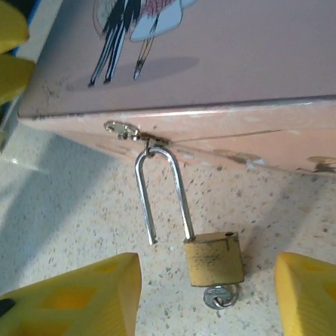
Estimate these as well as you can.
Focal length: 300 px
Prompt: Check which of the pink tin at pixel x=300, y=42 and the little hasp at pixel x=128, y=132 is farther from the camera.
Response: The little hasp.

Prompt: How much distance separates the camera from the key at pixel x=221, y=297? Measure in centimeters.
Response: About 16.3 cm.

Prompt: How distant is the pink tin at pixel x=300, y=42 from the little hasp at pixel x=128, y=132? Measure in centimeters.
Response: About 9.1 cm.

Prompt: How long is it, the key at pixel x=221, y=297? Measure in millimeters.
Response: About 20 mm.

